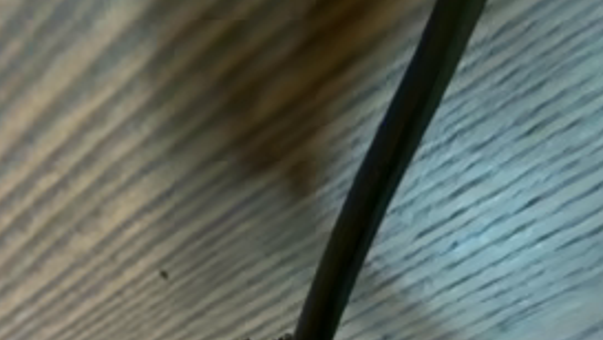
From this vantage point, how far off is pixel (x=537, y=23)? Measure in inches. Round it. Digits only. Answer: 4
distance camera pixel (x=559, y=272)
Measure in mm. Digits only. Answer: 116
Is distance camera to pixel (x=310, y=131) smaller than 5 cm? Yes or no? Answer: no
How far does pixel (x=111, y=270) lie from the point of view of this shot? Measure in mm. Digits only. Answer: 127
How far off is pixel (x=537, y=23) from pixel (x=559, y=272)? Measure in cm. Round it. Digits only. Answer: 4
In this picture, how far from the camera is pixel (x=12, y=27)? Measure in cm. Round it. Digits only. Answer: 10
